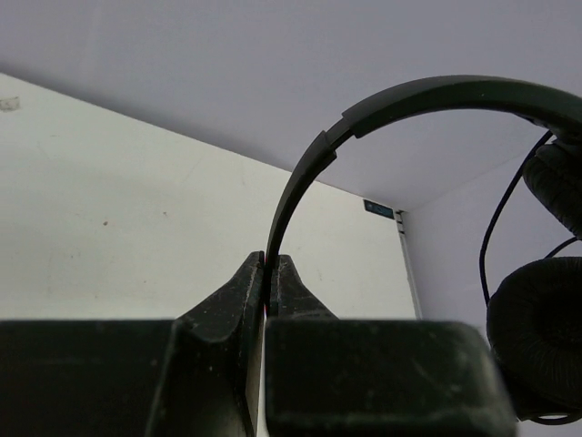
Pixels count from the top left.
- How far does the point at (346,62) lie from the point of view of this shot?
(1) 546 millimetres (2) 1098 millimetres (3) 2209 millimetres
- (1)
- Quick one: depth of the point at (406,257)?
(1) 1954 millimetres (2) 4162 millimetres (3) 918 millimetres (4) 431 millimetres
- (3)
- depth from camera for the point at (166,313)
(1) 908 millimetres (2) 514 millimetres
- (2)
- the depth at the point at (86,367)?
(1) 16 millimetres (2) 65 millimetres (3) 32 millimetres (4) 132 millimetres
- (3)
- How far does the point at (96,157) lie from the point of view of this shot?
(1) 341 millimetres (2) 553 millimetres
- (2)
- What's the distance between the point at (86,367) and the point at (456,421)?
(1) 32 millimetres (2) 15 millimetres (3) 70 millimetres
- (1)
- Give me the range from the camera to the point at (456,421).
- 29 millimetres
